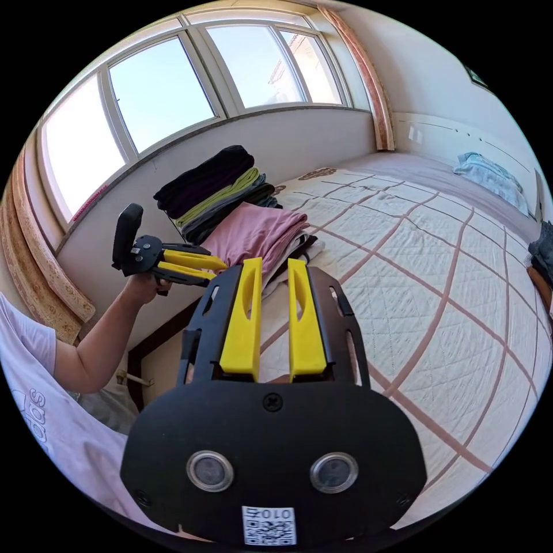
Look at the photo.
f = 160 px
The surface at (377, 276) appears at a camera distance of 30 cm.
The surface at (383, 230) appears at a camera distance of 39 cm.
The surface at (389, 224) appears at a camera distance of 40 cm.
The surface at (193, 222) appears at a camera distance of 50 cm.
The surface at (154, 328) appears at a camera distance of 117 cm.
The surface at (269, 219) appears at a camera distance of 39 cm.
